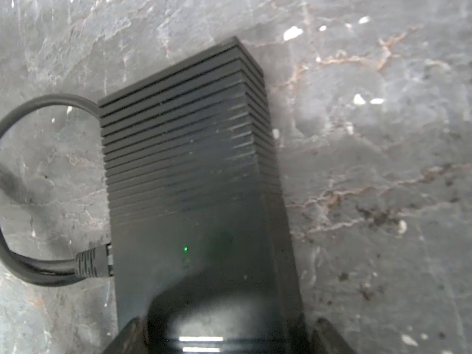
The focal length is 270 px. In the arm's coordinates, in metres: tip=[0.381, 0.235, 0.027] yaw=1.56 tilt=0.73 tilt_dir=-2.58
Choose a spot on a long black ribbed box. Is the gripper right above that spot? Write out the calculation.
Long black ribbed box: at (190, 168)
Where the gripper would land: (227, 331)
Error right in the image ≈ -0.009 m
Error up in the image ≈ 0.052 m
Image right, in the arm's axes = (cos(yaw), sin(yaw)) = (cos(1.56), sin(1.56)) = (0.011, 1.000)
Image up, in the arm's axes = (-sin(yaw), cos(yaw)) = (-1.000, 0.011)
Move = error right × image right + error up × image up = -0.009 × (0.011, 1.000) + 0.052 × (-1.000, 0.011) = (-0.052, -0.008) m
New position = tip + move = (0.381, 0.235) + (-0.052, -0.008) = (0.329, 0.227) m
Length of the move = √((-0.052)² + (-0.008)²) = 0.053 m
Lined up (within 0.02 m)? 0.053 ≥ 0.02, so no
